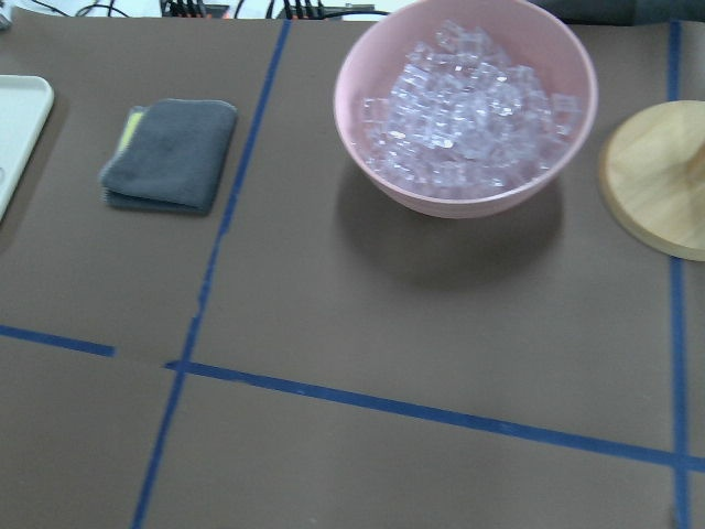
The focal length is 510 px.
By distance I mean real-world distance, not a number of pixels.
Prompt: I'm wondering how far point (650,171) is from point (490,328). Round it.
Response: roughly 8 in

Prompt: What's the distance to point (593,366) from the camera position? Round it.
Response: roughly 16 in

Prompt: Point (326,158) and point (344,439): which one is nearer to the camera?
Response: point (344,439)

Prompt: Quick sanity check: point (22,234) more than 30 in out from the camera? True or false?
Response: false

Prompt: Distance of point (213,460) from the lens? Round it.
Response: roughly 17 in

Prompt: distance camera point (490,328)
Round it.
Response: roughly 17 in

